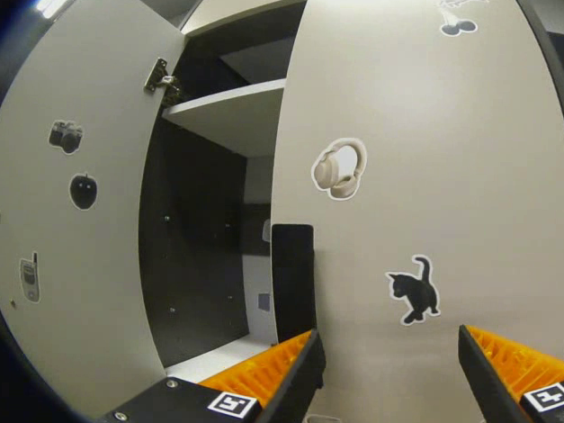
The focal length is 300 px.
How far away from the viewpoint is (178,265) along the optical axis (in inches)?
16.72

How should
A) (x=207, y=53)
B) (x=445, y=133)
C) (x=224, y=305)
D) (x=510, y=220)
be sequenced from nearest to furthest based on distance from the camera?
(x=510, y=220)
(x=445, y=133)
(x=207, y=53)
(x=224, y=305)

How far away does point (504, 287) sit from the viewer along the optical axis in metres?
0.144

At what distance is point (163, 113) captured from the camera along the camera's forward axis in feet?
1.230

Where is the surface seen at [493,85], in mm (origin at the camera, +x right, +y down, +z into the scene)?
(156, -115, 157)

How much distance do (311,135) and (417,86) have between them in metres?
0.098

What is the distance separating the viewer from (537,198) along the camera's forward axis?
136 mm

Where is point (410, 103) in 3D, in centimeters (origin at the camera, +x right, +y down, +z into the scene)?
(9.4, -9.5, 19.0)

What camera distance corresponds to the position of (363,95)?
0.209 metres

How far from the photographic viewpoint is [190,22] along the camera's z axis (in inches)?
14.65

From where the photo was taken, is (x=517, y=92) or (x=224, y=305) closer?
(x=517, y=92)

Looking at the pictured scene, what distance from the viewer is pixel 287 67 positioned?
47.0cm

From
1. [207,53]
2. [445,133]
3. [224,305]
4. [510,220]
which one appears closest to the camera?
[510,220]

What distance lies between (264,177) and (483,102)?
1.477 feet

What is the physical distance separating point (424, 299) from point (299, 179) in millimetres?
139

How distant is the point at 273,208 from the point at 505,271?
0.184 meters

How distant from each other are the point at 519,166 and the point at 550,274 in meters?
0.094

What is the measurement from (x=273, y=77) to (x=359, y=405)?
59.1 cm

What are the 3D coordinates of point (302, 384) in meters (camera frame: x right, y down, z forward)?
(0.001, 0.091, 0.111)

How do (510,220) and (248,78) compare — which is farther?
(248,78)

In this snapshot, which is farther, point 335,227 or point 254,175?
point 254,175

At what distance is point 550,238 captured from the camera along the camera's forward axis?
12.9cm

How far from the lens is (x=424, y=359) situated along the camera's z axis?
0.166m
